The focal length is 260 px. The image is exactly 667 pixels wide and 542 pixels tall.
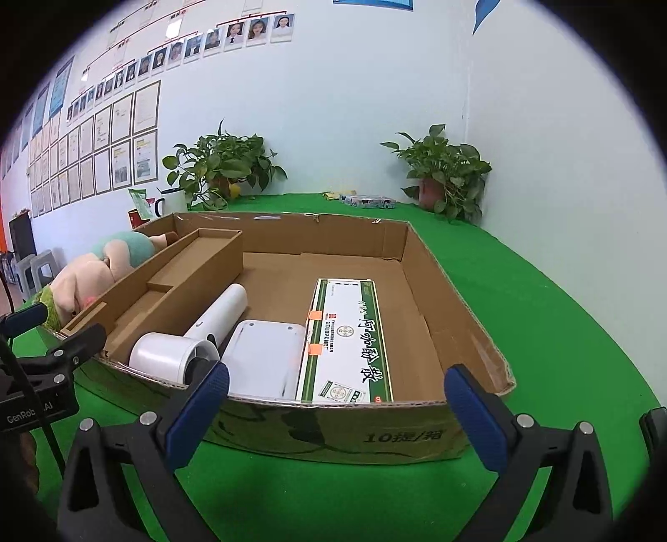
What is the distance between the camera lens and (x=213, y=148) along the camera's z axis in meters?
0.784

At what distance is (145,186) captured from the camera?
100.0 centimetres

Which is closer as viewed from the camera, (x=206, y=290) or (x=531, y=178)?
(x=206, y=290)

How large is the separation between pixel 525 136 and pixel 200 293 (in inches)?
30.73

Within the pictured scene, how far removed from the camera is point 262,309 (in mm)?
252

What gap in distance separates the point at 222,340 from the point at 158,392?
92 millimetres

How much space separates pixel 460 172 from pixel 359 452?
832 millimetres

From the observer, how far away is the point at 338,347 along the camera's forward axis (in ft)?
0.543

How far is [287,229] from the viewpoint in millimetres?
366

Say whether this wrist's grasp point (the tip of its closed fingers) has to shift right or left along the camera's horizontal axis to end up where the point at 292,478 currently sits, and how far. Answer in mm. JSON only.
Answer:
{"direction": "left", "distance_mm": 26}

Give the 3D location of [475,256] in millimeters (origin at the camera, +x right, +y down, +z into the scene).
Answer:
(286, -65, 468)

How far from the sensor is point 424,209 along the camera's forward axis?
880 millimetres

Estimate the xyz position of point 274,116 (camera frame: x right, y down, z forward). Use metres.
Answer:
(-0.253, -0.695, 0.849)

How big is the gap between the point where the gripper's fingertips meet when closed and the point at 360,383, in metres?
0.025

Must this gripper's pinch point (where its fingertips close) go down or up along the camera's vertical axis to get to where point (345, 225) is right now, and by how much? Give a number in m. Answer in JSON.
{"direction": "up", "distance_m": 0.125}

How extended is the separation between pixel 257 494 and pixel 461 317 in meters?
0.175

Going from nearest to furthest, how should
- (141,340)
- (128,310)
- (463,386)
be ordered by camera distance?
(463,386), (141,340), (128,310)

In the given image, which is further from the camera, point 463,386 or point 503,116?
point 503,116

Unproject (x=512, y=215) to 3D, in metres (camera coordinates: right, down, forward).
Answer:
(0.485, -0.199, 0.564)

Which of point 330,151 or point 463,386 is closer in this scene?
point 463,386

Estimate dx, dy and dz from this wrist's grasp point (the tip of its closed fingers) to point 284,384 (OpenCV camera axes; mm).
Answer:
(-32, 22, 17)

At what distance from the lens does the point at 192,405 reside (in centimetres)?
6.5

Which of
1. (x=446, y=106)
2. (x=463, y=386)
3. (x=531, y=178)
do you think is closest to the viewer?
(x=463, y=386)

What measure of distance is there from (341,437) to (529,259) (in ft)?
2.123

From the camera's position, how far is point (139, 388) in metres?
0.100

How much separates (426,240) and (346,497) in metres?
0.507

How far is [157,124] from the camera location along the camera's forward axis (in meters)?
0.842
